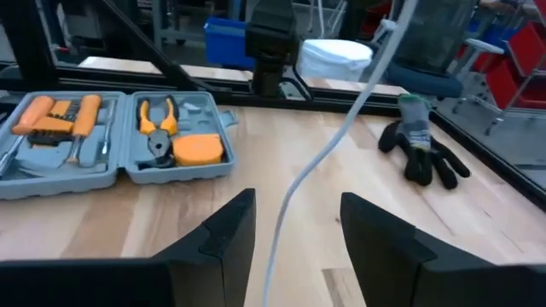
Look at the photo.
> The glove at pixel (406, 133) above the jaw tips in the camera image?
Yes.
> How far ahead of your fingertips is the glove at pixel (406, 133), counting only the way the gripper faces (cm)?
37.1 cm from the fingertips.
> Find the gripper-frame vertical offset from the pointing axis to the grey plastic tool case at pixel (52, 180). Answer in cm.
The gripper should go 5.7 cm down.
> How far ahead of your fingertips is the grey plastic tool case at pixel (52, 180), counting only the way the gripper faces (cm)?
13.7 cm from the fingertips.
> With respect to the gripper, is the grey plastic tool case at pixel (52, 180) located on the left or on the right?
Left, as far as I can tell.
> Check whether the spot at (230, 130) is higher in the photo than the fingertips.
Yes.
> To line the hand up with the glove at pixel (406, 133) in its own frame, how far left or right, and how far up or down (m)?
Move 0.221 m right and 0.079 m down.
